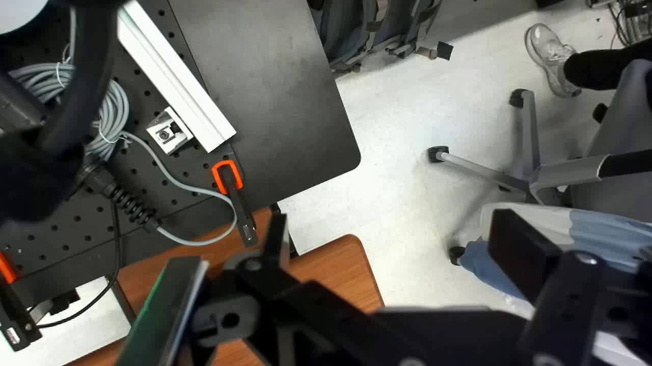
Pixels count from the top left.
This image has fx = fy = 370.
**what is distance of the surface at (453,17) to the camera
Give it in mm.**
~1308mm

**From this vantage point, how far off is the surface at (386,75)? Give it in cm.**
~128.1cm

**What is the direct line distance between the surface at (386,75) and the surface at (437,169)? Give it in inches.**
~15.2in

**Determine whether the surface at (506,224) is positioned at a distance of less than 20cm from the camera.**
Yes

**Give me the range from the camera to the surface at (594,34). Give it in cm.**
~144.1cm

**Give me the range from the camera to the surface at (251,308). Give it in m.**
~0.112m

